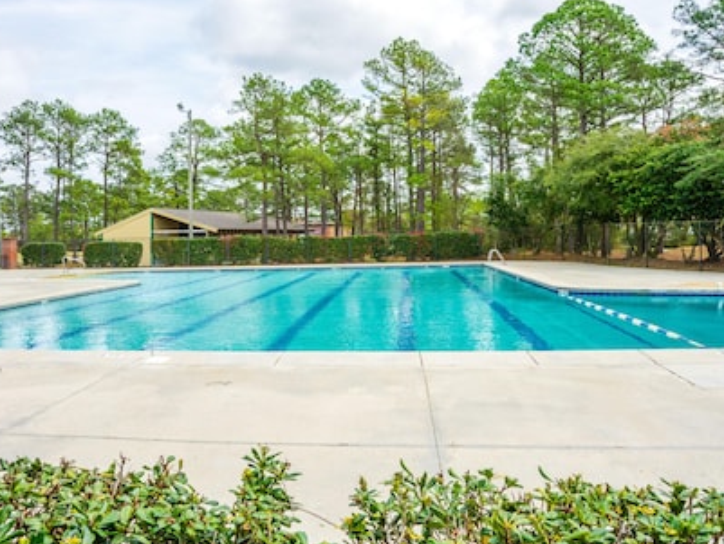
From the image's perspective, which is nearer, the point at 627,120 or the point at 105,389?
the point at 105,389

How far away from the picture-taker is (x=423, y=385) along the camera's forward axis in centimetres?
445

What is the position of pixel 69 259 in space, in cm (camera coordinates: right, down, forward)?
(-1435, -63, 2425)

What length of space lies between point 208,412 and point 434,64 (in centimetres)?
2311

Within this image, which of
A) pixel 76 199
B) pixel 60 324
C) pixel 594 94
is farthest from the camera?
pixel 76 199

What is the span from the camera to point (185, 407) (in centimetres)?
386

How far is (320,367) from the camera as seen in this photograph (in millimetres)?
5022

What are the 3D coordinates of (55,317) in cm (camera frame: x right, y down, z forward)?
(-617, 90, 999)

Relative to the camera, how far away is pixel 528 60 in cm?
2369

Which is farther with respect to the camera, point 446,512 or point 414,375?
point 414,375

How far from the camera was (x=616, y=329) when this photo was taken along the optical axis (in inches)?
343

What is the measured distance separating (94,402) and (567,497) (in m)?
3.59

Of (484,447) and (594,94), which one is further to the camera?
(594,94)

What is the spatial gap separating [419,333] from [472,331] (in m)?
0.88

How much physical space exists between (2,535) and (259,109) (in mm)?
24762

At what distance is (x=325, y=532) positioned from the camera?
2.32 m

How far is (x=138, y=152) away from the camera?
32.9 meters

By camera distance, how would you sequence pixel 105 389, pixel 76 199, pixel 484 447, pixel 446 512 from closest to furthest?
pixel 446 512
pixel 484 447
pixel 105 389
pixel 76 199

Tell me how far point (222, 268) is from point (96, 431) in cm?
1909

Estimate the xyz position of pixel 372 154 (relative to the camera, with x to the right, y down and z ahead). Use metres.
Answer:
(0.52, -6.43, 27.93)

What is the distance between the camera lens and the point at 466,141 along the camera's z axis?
27.9 m

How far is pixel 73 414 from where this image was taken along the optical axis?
3.70 m

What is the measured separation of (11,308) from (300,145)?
16.7 m
